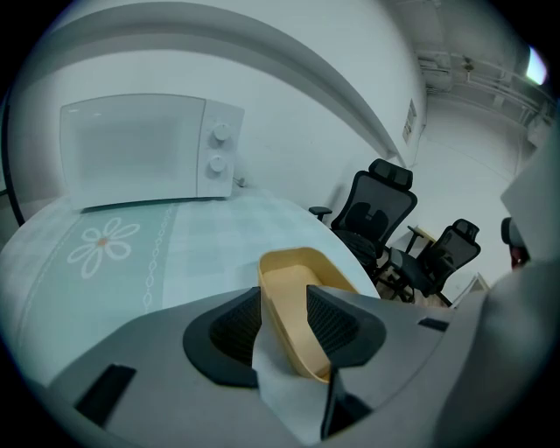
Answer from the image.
> The spot at (341, 232) closer than 67 cm to the lens? Format: JSON
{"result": false}
> What's the range from the camera to the spot at (355, 142) (cm)? Format: JSON
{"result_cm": 99.6}
> Which has the larger depth value, the spot @ (307, 271) or the spot at (280, 219)? Format: JSON
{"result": "spot at (280, 219)"}
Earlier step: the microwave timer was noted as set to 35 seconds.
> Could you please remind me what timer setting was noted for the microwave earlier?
The microwave timer was noted as set to 35 seconds.
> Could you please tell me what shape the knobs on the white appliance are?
Round
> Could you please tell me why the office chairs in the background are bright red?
They are black, not red.
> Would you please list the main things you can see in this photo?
I can see a white microwave, a yellow tray, a table with a patterned cloth, office chairs and a gripper.
